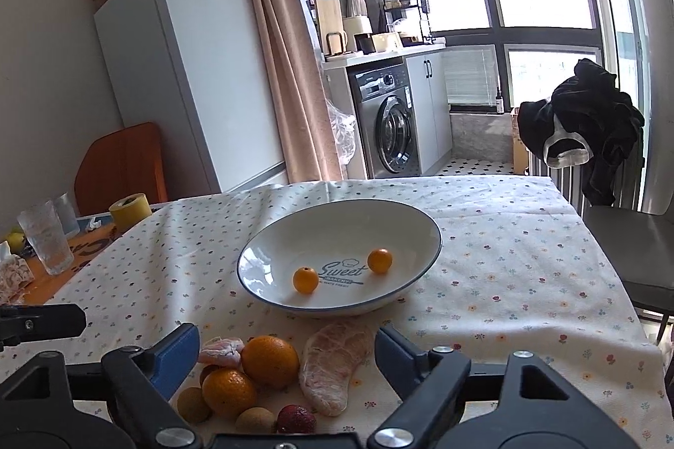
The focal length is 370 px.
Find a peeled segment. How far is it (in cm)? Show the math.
Position in the image: (334, 351)
Endpoints: (303, 351), (352, 373)
Size in the image = √((352 − 303)² + (373 − 351)²) = 54 px
Actual size ≈ 3.9 cm
Distance from the camera = focal length × actual size / size in the image = 370 × 3.9 / 54 = 26.7 cm
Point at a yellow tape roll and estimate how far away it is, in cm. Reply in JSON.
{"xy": [131, 210], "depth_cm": 65.3}
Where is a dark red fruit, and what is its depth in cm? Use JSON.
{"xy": [295, 419], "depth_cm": 21.4}
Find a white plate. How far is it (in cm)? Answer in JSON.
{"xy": [331, 239], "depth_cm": 42.6}
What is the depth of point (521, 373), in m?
0.07
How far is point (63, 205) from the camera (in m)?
0.70
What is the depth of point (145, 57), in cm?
109.0
